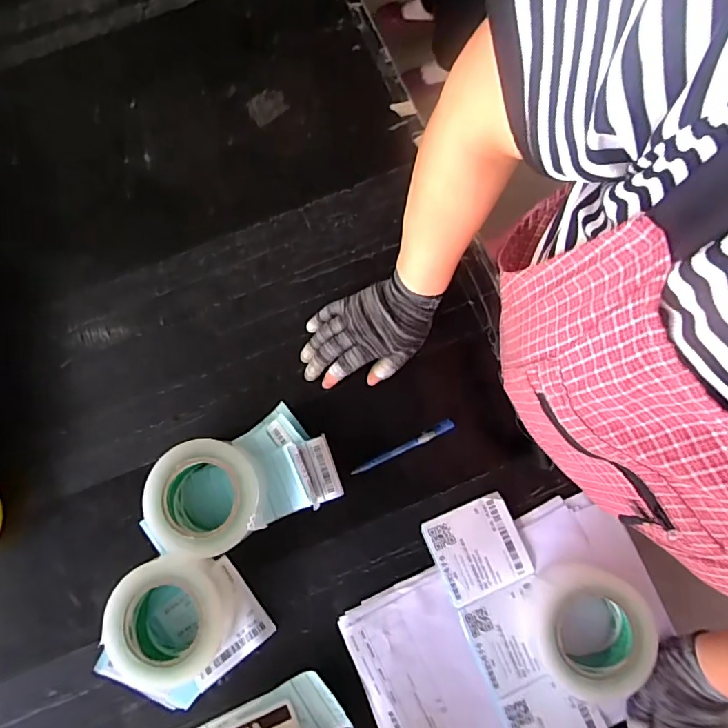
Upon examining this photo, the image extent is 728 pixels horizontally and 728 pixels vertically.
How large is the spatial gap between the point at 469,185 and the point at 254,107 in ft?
1.33

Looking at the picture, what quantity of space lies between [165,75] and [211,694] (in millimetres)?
778

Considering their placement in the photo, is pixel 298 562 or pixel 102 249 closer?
pixel 298 562

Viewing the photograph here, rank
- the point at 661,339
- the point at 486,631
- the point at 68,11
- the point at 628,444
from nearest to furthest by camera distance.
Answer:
1. the point at 661,339
2. the point at 628,444
3. the point at 486,631
4. the point at 68,11

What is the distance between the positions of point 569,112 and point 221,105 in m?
0.56

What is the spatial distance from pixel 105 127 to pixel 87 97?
52 mm

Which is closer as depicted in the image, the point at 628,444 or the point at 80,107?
the point at 628,444

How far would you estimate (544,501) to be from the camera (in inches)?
21.75

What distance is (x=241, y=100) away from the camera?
2.125ft

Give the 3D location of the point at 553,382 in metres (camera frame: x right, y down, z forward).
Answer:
(0.123, 0.012, 0.305)

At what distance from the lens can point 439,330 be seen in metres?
0.59

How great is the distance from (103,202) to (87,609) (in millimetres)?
500

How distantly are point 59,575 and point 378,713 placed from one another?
39.4cm

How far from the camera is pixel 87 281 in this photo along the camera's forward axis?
604 mm

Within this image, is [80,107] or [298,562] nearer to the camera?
[298,562]

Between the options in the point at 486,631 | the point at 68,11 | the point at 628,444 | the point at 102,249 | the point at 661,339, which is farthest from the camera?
the point at 68,11

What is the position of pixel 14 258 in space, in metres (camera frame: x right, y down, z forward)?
(-0.474, -0.144, 0.637)

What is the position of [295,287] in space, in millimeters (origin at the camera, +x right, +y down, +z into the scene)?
(-87, -98, 599)

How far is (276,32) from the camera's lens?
0.66m

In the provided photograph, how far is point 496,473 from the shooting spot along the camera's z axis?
559mm

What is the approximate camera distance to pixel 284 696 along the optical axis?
51.2 centimetres

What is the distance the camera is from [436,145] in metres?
0.37

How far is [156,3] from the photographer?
68.0cm
